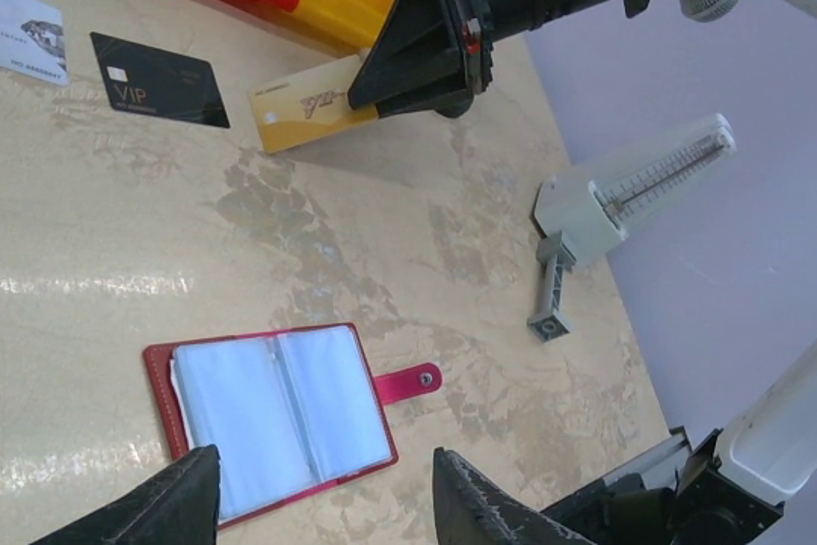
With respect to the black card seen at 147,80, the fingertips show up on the right side of the frame.
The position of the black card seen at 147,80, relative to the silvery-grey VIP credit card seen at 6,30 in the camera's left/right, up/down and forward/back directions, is 2.2 inches to the right, 0.0 inches down and 2.1 inches forward.
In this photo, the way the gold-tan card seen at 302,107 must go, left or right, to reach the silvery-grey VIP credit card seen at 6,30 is left.
